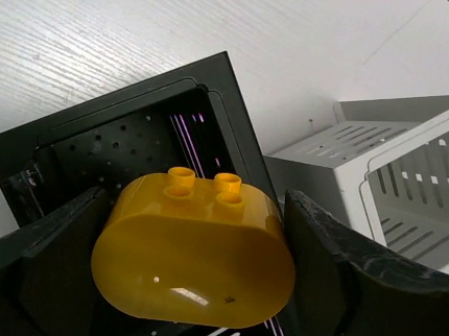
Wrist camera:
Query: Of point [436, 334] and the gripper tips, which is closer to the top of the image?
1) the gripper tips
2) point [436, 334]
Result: 1
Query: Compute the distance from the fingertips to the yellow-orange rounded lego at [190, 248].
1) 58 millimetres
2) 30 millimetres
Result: 2
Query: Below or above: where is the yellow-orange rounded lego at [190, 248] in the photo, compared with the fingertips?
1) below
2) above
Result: 1
